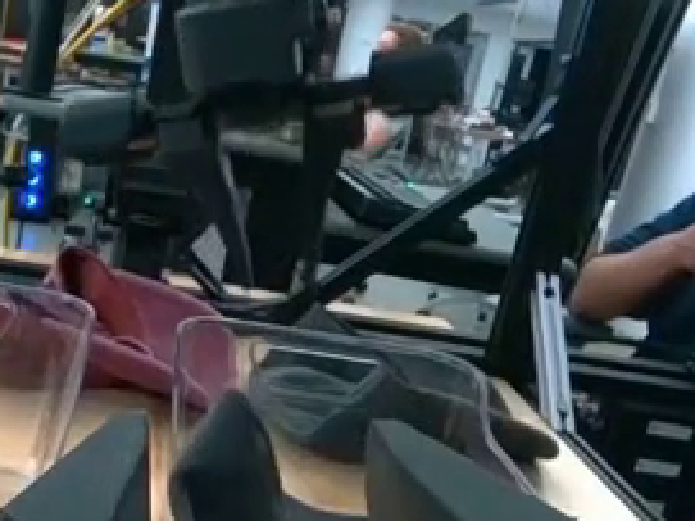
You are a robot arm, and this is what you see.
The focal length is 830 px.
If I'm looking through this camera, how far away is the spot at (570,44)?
It's roughly 83.5 centimeters from the lens.
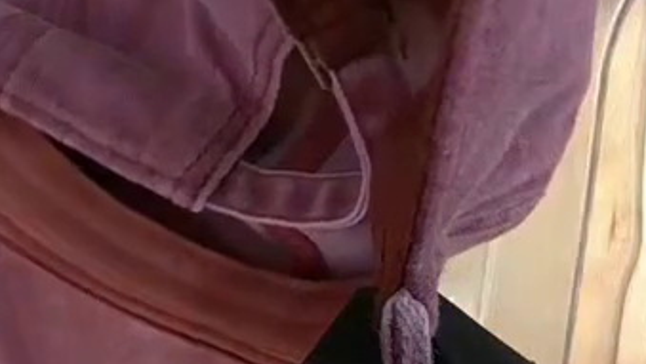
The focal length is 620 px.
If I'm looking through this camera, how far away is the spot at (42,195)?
It's roughly 16.7 centimeters from the lens.
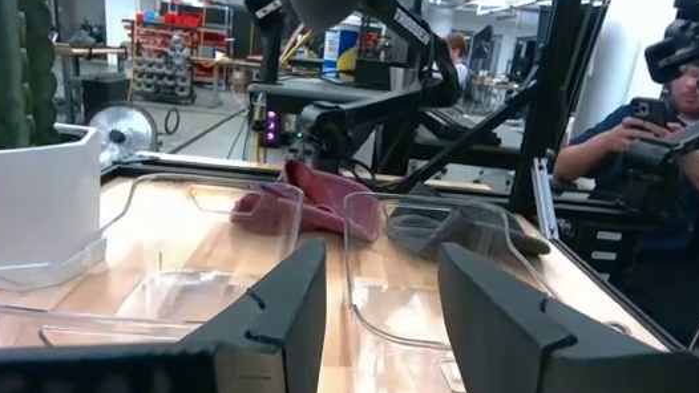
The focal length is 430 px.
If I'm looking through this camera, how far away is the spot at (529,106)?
It's roughly 77.3 centimeters from the lens.
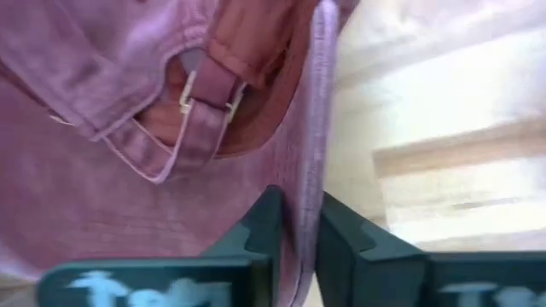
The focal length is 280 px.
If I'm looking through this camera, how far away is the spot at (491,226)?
It's roughly 10.9 centimeters from the lens.
